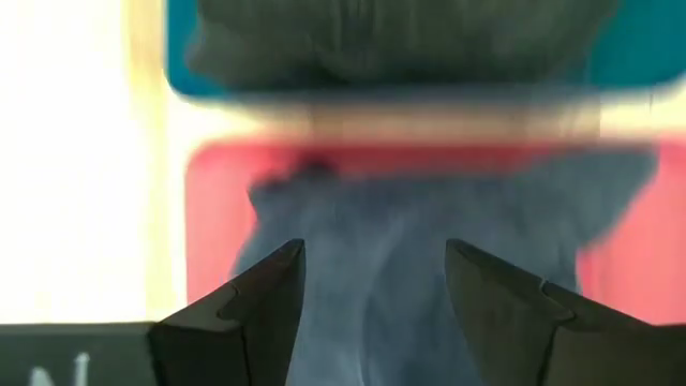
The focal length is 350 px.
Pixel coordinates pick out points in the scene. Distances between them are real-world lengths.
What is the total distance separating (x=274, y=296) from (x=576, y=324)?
2.18 inches

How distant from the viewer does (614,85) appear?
0.566 ft

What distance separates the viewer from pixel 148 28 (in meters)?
0.255

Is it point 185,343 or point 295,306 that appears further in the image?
point 295,306

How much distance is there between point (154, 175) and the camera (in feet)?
0.757

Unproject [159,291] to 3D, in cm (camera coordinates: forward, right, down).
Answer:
(22.3, -12.1, 6.2)

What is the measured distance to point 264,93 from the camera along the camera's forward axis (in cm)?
19.1

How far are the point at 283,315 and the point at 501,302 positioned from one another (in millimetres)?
48

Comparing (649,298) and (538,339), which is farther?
(649,298)

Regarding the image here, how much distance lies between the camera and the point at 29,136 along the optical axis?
274 mm

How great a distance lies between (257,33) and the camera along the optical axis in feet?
0.564

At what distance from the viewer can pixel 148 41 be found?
0.838 feet

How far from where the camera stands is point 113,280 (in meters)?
0.229

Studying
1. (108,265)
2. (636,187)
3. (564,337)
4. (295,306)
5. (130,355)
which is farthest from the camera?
(108,265)

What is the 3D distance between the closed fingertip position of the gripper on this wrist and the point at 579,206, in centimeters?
14.0

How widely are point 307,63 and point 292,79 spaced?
1.2 cm

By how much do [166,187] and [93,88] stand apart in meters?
0.115

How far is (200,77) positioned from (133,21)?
12.5 cm

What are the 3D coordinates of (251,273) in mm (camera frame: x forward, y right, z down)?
(79, -22, 18)

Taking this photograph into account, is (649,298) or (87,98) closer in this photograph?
(649,298)

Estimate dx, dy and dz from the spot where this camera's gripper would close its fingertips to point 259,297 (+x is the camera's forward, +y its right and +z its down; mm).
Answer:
(-42, -27, 1)

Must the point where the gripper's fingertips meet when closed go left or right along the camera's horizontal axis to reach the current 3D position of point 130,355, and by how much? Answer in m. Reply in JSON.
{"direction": "left", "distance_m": 0.032}

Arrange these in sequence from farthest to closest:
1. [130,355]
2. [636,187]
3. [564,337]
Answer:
[636,187] → [564,337] → [130,355]

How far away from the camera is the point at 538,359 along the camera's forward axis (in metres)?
0.063

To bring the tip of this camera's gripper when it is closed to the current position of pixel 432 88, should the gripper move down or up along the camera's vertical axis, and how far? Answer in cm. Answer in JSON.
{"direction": "up", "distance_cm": 7.6}

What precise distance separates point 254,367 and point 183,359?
2.6cm

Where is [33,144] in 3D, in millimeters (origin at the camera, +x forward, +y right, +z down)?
(273, -249, -41)
